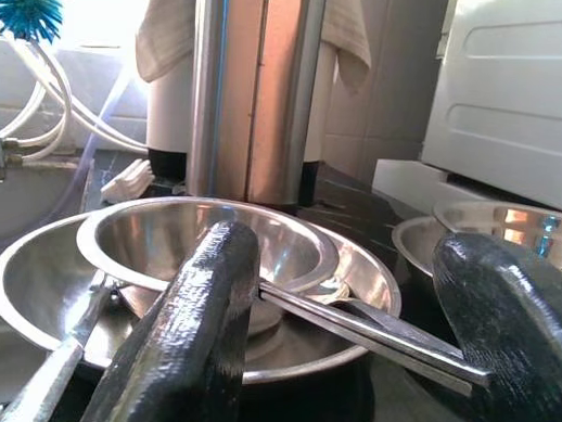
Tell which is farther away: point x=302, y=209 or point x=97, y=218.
point x=302, y=209
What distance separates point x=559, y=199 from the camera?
approx. 40.2 cm
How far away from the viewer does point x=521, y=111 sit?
approx. 44.4 cm
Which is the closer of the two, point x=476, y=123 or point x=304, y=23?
point x=304, y=23
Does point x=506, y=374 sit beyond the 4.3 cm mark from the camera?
yep
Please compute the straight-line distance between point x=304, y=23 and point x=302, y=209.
approx. 17.8 cm
